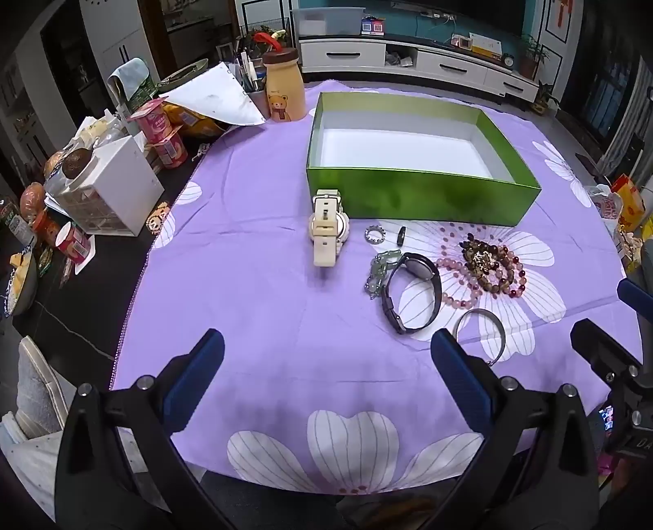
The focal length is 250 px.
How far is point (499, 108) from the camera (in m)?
1.415
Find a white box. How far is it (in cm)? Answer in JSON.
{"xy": [123, 184], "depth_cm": 24.8}
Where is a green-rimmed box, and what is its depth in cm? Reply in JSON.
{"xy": [398, 157], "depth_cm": 34.0}
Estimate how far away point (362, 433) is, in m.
0.170
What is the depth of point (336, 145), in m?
0.359
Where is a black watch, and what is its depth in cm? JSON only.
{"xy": [418, 263], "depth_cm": 22.3}
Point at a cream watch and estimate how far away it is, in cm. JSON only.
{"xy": [329, 223], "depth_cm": 21.2}
